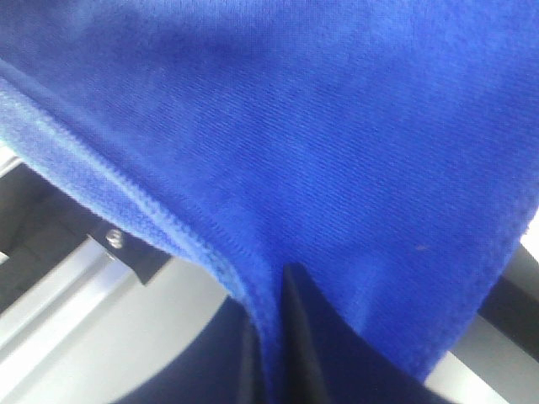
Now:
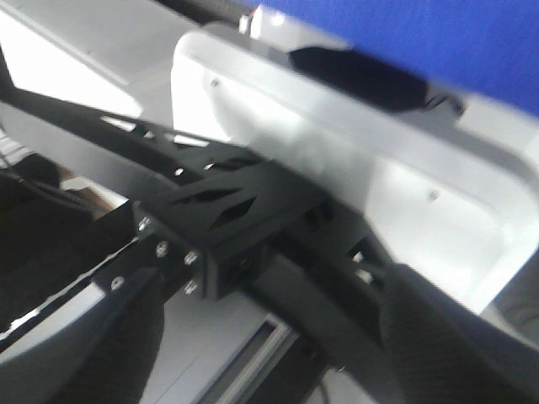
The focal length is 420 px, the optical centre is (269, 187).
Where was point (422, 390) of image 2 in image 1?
on the gripper
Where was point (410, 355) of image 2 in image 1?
on the gripper
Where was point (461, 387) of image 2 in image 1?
on the gripper
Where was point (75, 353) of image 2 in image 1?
on the gripper
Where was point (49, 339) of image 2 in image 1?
on the gripper
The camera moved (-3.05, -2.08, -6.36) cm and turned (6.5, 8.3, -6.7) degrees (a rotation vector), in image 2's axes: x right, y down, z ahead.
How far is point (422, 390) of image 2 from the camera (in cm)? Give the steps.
Same point in image 1: it moves with the camera, so can't triangulate
Depth ≈ 9.6 cm
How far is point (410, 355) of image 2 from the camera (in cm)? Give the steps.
Same point in image 1: it moves with the camera, so can't triangulate
Depth ≈ 10.2 cm
